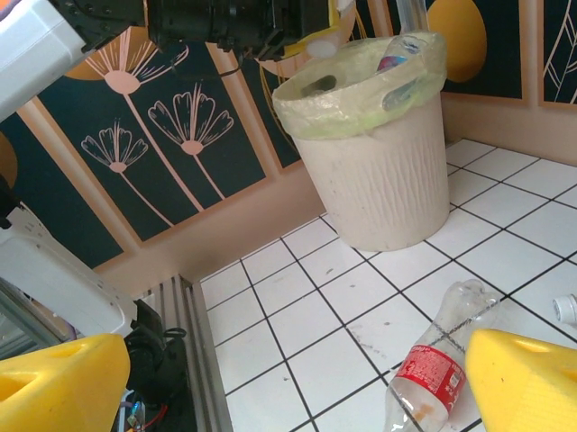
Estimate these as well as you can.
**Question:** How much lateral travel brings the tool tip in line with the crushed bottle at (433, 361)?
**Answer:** 149 millimetres to the right or so.

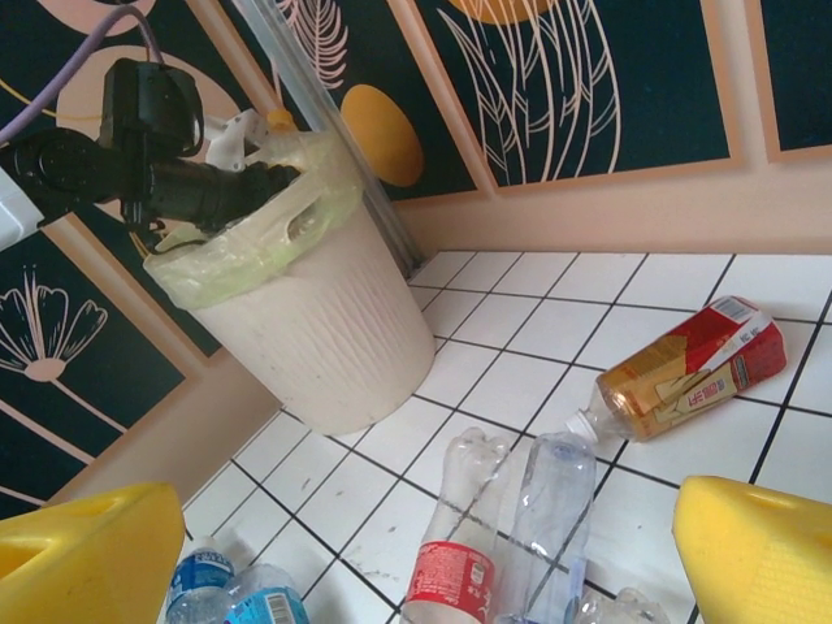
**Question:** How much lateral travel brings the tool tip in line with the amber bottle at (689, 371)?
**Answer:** 216 millimetres to the right or so.

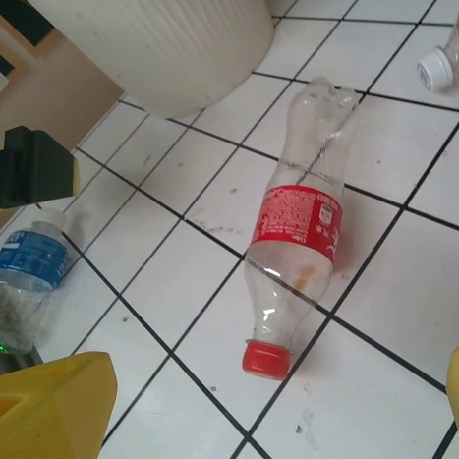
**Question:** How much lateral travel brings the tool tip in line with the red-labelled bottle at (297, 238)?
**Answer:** 14 millimetres to the right or so.

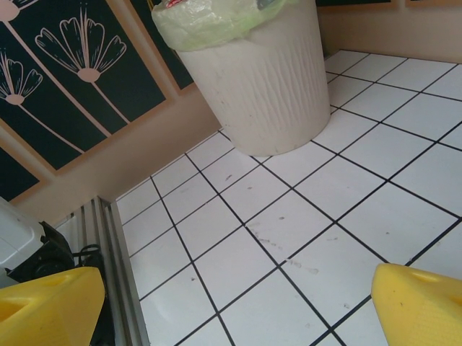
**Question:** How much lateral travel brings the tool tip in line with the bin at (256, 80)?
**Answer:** 36 millimetres to the right or so.

